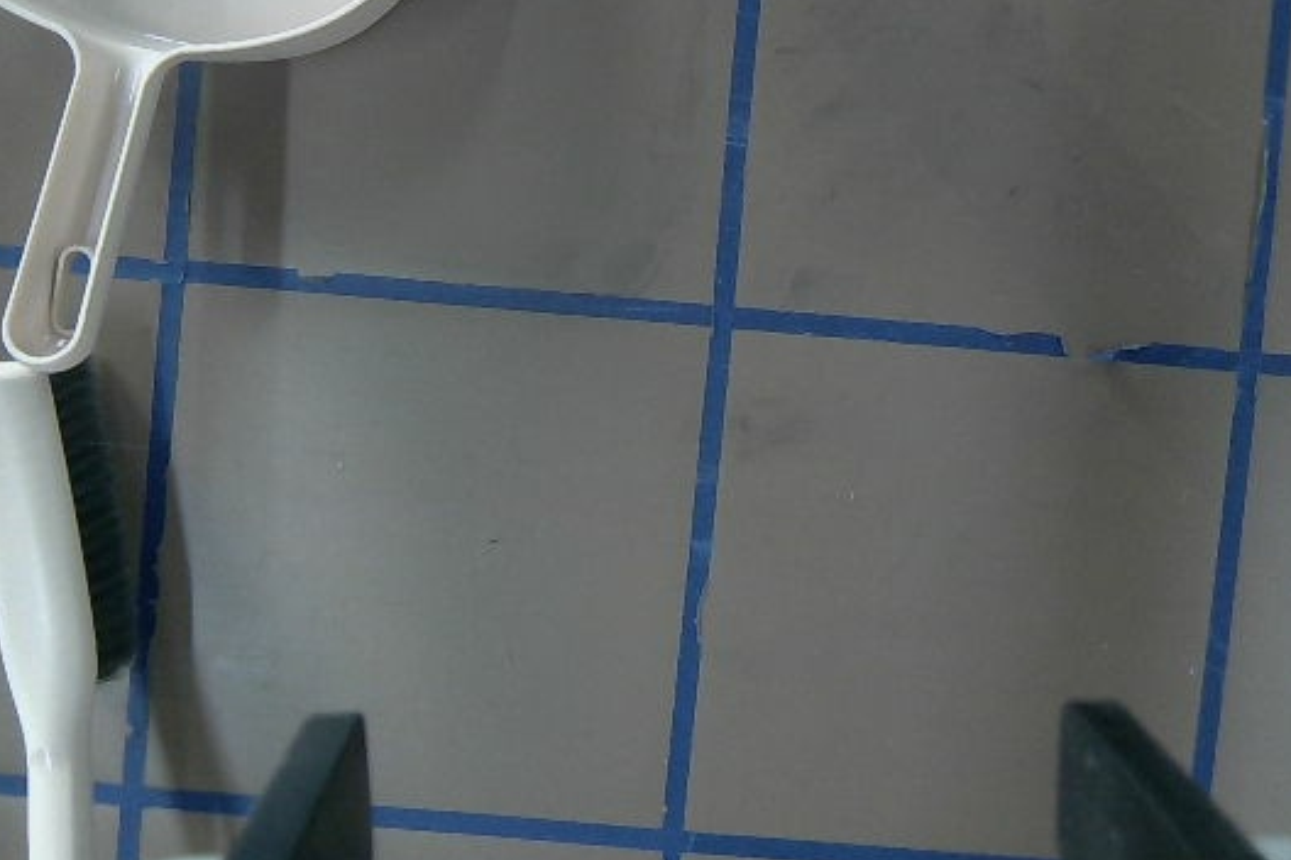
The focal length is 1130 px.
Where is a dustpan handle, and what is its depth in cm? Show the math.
Position in the image: (89, 186)
Endpoints: (39, 366), (124, 52)
Size in the image = sqrt((124 - 39)**2 + (366 - 52)**2) = 325 px
Physical size ~ 12.9 cm
Distance from the camera = focal length * physical size / size in the image = 1130 * 12.9 / 325 = 44.9 cm
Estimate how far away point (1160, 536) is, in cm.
51.1
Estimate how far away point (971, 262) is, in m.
0.506
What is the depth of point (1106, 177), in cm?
50.5
